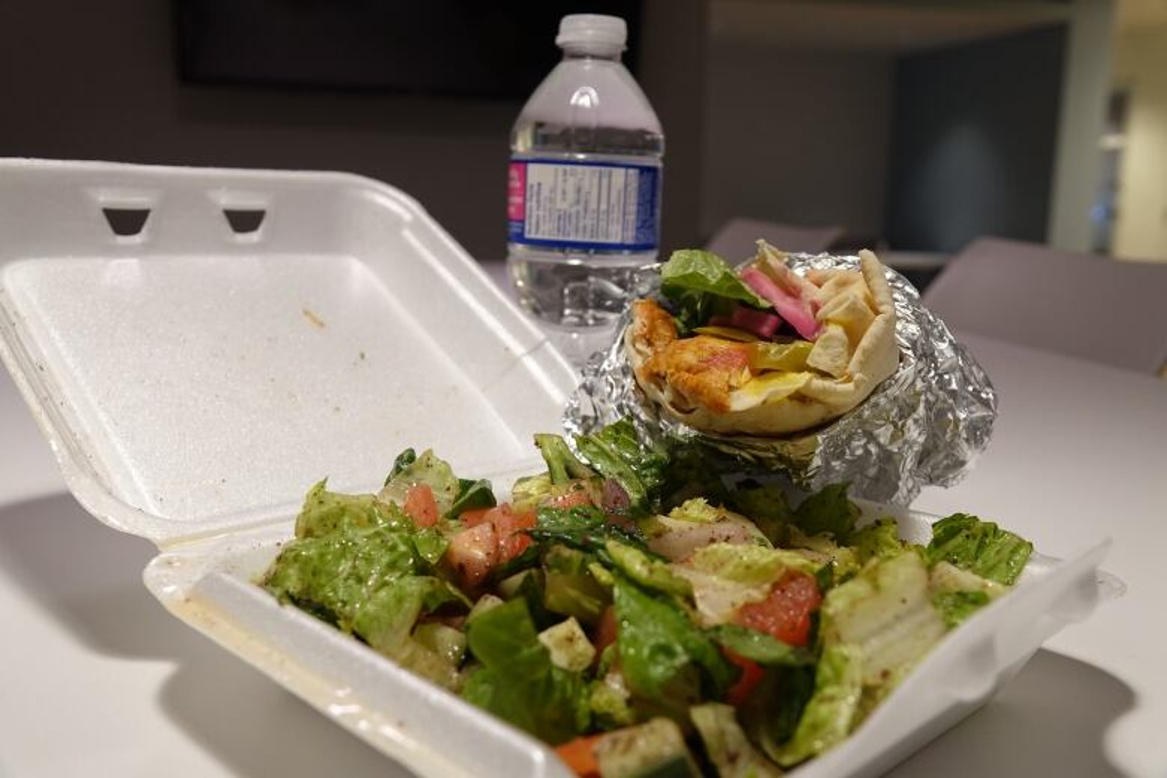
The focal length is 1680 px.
Q1. The white bottle cap at [593, 33]: how long?
A1. Roughly 2.8 centimetres.

Q2. Width of the pita bread greater than 3.2 centimetres? Reply YES or NO.
A2. YES.

Q3. What's the distance to the pita bread from the camera position?
A3. Roughly 42.8 centimetres.

Q4. Tell me the width of the diced tomato at [784, 609] in the real world.
A4. Roughly 1.7 centimetres.

Q5. Compute the norm of the vector from the diced tomato at [784, 609] to the pita bread at [774, 391].
A5. Roughly 7.4 centimetres.

Q6. From the camera's point of view, is the white bottle cap at [593, 33] or the diced tomato at [784, 609] farther away?
A6. The white bottle cap.

